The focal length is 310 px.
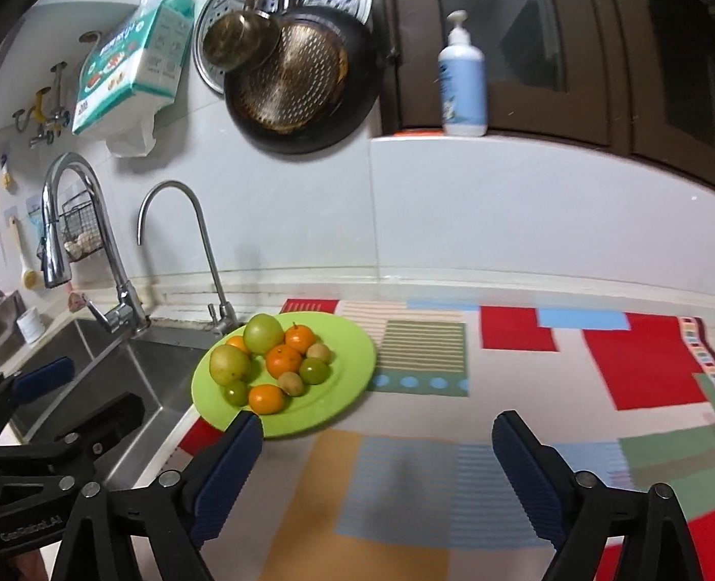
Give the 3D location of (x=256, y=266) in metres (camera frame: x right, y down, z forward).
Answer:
(-0.172, -0.042, 0.514)

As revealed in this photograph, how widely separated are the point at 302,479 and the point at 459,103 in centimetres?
44.6

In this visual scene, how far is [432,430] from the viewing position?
0.843ft

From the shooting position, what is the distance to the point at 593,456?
0.623 feet

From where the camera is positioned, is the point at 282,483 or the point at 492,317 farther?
the point at 492,317

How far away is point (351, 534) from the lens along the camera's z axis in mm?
174

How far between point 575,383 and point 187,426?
0.424 metres

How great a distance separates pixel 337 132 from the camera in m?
0.366

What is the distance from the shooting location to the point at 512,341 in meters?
0.356

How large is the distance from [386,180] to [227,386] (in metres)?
0.317

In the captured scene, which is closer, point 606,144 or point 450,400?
point 450,400

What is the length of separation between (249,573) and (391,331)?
1.063 ft

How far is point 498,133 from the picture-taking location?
0.378 m

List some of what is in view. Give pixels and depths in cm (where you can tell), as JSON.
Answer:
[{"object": "green plate", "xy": [347, 370], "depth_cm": 33.1}, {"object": "patchwork mat", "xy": [475, 456], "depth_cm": 22.3}, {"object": "steel sink", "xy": [92, 360]}]

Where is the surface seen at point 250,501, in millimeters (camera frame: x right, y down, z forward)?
(-91, 167, 202)

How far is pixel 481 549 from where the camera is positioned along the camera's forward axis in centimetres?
14.7

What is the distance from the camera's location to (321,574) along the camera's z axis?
0.146m

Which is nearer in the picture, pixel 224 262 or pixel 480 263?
pixel 480 263
